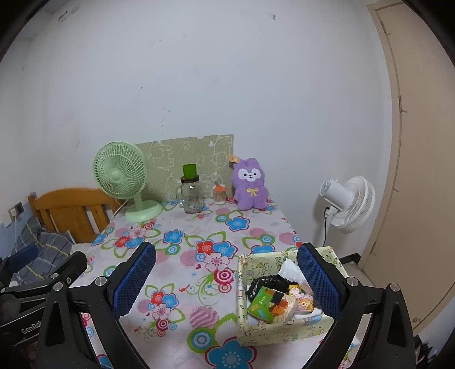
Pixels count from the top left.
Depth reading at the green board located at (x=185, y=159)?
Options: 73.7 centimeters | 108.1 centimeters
73.7 centimeters
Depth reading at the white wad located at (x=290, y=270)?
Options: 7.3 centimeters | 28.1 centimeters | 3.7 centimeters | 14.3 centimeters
28.1 centimeters
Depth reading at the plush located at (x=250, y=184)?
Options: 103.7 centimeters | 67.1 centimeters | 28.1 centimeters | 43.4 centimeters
67.1 centimeters
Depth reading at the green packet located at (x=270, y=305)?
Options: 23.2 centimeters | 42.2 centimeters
23.2 centimeters
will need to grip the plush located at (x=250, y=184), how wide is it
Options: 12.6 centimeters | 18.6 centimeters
12.6 centimeters
